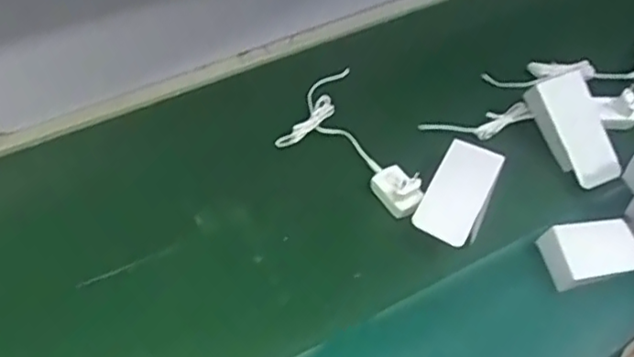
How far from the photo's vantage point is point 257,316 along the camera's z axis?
73.6 cm

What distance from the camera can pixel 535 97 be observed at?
83.8cm

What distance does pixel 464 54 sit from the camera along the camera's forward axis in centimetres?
90.2

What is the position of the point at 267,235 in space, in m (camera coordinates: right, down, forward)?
(-0.058, 0.067, 0.759)

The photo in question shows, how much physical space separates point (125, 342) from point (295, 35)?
506 millimetres

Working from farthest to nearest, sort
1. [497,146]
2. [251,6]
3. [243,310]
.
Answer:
1. [251,6]
2. [497,146]
3. [243,310]

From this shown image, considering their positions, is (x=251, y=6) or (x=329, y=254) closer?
(x=329, y=254)

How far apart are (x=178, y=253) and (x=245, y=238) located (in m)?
0.08

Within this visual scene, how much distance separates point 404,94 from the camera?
0.99 metres

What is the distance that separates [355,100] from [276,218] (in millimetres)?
333

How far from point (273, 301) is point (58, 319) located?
0.792ft

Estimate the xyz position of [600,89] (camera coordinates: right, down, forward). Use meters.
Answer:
(0.376, -0.119, 0.864)

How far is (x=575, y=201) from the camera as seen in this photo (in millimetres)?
789

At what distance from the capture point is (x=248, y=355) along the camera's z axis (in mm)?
734

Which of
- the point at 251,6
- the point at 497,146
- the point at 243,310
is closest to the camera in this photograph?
the point at 243,310

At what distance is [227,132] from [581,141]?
47.0cm

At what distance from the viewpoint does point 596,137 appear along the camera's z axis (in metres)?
0.86

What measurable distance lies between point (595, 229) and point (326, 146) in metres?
0.33

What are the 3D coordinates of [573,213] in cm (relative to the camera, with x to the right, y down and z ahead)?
(31.4, 4.3, 79.5)

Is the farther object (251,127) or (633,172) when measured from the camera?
(251,127)

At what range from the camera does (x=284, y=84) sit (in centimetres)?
84.8

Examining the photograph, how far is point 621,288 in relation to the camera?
0.69 meters
